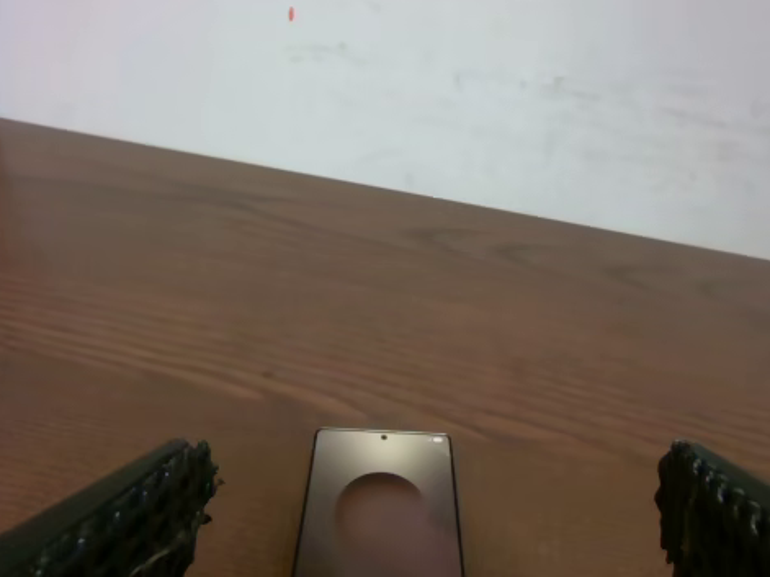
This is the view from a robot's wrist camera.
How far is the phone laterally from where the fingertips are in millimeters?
left: 29
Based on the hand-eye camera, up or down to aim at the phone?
down
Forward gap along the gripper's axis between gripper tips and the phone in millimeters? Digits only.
121
